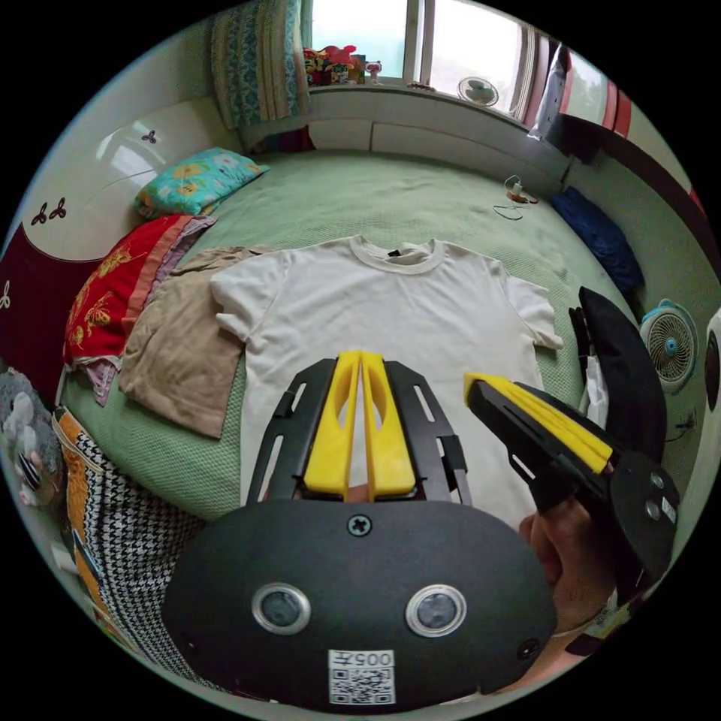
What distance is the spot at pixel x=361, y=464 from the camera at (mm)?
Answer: That's 285 mm.
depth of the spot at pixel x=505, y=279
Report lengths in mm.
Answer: About 416 mm.
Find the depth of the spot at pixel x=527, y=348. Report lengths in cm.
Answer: It's 33.3 cm away.
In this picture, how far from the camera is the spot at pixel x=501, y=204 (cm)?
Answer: Approximately 67.6 cm.
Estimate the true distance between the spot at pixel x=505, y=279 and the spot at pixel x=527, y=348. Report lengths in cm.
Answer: ~19.4 cm
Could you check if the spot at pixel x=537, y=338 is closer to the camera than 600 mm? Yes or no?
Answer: Yes.
